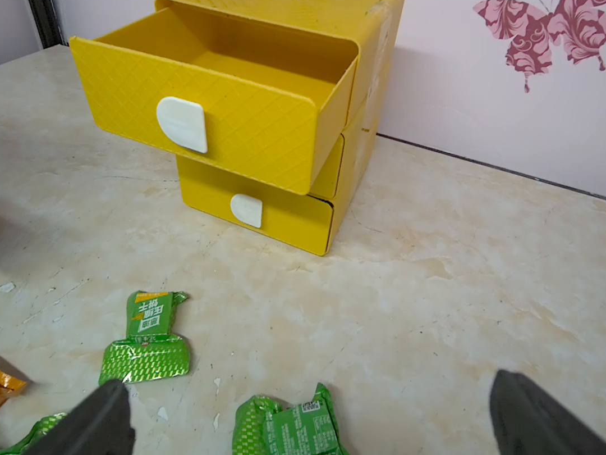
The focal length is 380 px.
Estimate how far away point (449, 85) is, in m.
0.609
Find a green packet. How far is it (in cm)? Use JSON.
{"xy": [279, 438], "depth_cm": 26.9}
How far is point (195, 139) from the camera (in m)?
0.255
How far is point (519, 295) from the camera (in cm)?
40.6
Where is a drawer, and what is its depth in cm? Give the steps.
Location: (294, 218)
Endpoints: (179, 175), (330, 231)
Apparent span = √((330 - 179)² + (231 - 175)²) = 161 px
Actual span ≈ 18.3 cm
Depth = focal length × actual span / apparent span = 380 × 18.3 / 161 = 43.2 cm
